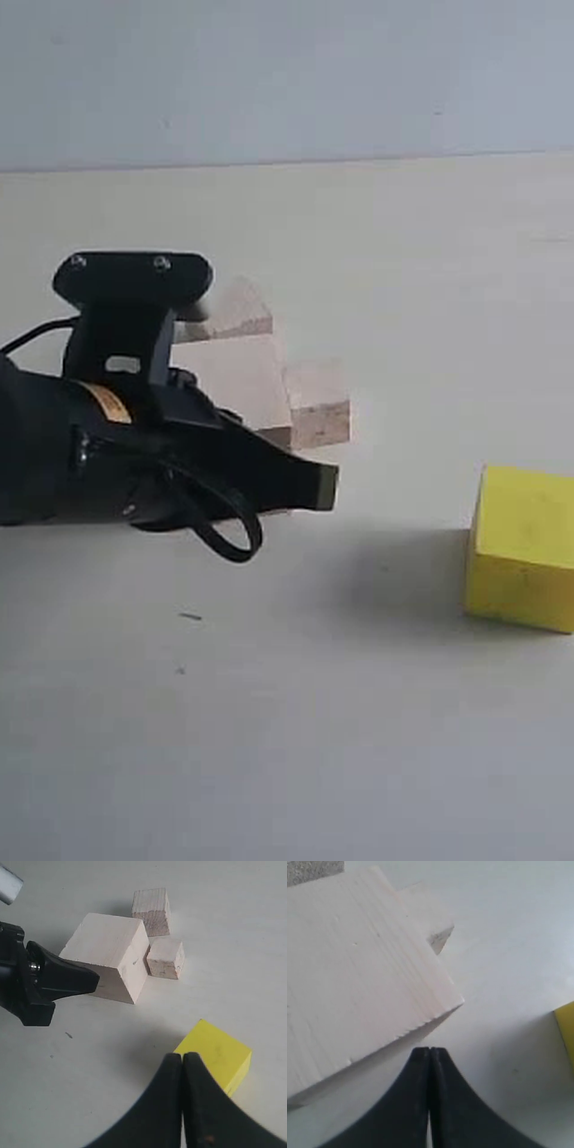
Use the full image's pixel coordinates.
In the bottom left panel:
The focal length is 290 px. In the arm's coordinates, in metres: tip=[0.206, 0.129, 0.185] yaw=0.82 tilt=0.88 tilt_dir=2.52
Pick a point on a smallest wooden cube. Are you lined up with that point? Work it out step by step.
Smallest wooden cube: pixel (165, 957)
Going straight down, the gripper lands at: (206, 1126)
Gap right in the picture ≈ -0.044 m
Gap up in the picture ≈ 0.197 m
Picture right, in the arm's axes = (cos(yaw), sin(yaw)) = (cos(0.82), sin(0.82)) = (0.682, 0.731)
Picture up, in the arm's axes = (-sin(yaw), cos(yaw)) = (-0.731, 0.682)
Move = gap right · picture right + gap up · picture up = -0.044 · (0.682, 0.731) + 0.197 · (-0.731, 0.682) = (-0.174, 0.102) m
New position = tip + move = (0.206, 0.129) + (-0.174, 0.102) = (0.032, 0.231) m
Length of the move = √((-0.174)² + 0.102²) = 0.202 m
Lined up (within 0.02 m)? 0.202 ≥ 0.02, so no
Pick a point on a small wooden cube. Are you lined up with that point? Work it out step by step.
Small wooden cube: pixel (150, 910)
Going straight down, the gripper lands at: (206, 1126)
Gap right in the picture ≈ -0.066 m
Gap up in the picture ≈ 0.278 m
Picture right, in the arm's axes = (cos(yaw), sin(yaw)) = (cos(0.82), sin(0.82)) = (0.682, 0.731)
Picture up, in the arm's axes = (-sin(yaw), cos(yaw)) = (-0.731, 0.682)
Move = gap right · picture right + gap up · picture up = -0.066 · (0.682, 0.731) + 0.278 · (-0.731, 0.682) = (-0.248, 0.141) m
New position = tip + move = (0.206, 0.129) + (-0.248, 0.141) = (-0.042, 0.270) m
Length of the move = √((-0.248)² + 0.141²) = 0.285 m
Lined up (within 0.02 m)? 0.285 ≥ 0.02, so no
